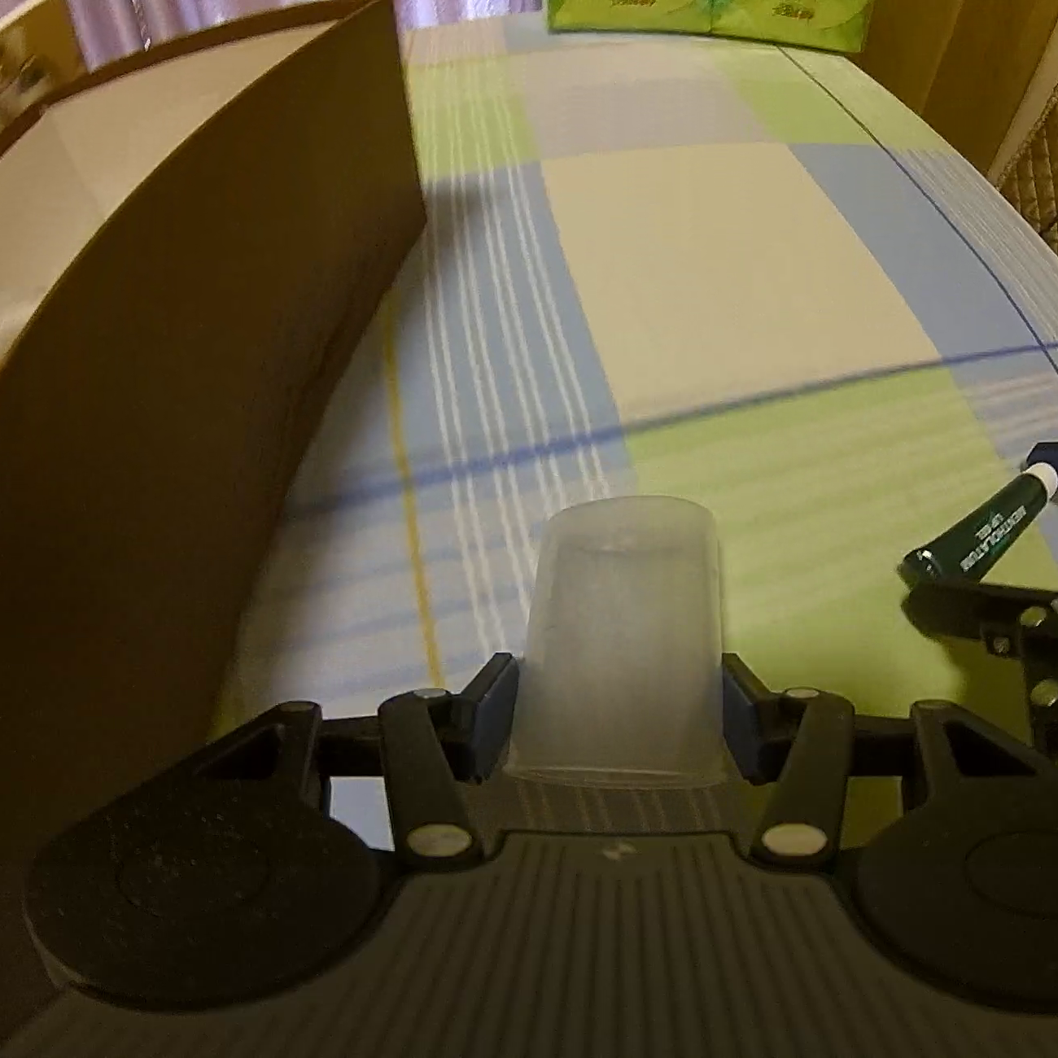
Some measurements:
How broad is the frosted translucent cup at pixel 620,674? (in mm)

About 47 millimeters.

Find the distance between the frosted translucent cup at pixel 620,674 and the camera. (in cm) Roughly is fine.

About 13 centimeters.

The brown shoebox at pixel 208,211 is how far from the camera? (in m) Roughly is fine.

About 0.11 meters.

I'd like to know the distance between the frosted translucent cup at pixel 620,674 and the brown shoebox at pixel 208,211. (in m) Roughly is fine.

About 0.15 meters.

